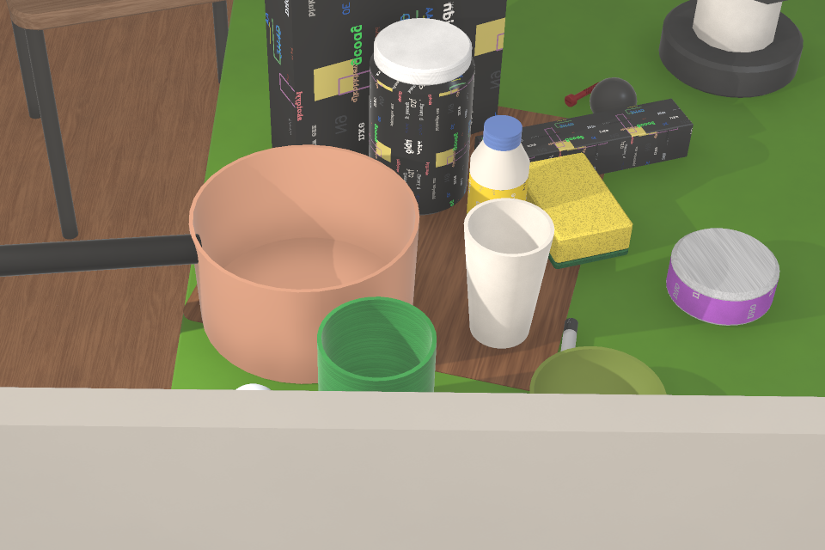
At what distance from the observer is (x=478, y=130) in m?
1.28

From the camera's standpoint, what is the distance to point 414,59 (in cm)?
110.3

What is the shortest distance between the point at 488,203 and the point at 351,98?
199mm

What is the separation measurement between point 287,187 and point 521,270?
0.22m

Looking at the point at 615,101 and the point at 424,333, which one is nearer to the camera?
the point at 424,333

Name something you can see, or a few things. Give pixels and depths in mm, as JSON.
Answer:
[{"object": "jar", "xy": [423, 108], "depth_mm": 1111}, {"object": "ball", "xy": [612, 95], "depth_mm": 1266}]

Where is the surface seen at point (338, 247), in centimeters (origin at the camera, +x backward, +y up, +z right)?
(-115.3, 2.2, -6.1)

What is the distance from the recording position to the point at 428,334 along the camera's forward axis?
3.142 feet

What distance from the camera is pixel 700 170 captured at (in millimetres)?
1251

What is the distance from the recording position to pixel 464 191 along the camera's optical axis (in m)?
1.20

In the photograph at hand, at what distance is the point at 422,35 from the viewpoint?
3.702 ft

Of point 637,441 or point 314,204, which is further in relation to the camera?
point 314,204

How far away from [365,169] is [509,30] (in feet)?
1.23

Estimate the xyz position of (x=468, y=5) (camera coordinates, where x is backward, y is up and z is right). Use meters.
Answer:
(-1.182, 0.226, 0.047)

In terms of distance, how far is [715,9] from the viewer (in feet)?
4.31

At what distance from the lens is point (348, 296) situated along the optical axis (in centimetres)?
99.3

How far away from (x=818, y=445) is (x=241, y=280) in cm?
51.6

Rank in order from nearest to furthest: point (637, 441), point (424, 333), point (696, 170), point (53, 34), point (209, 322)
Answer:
point (637, 441) → point (424, 333) → point (209, 322) → point (696, 170) → point (53, 34)
